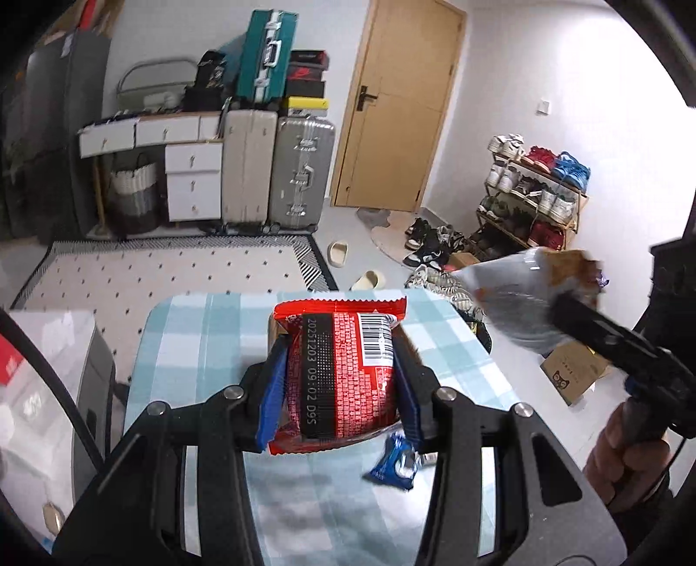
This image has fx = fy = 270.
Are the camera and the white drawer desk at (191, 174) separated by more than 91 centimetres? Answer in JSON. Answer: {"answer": true}
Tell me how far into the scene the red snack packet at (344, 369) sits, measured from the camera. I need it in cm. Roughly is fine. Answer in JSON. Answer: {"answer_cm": 10}
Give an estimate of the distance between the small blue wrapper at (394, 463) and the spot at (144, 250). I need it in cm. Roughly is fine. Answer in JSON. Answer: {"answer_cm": 167}
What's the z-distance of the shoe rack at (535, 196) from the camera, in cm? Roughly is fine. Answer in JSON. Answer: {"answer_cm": 124}
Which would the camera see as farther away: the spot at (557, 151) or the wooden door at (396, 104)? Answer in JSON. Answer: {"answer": "wooden door at (396, 104)"}
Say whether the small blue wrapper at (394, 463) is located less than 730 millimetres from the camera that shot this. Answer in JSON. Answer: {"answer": true}
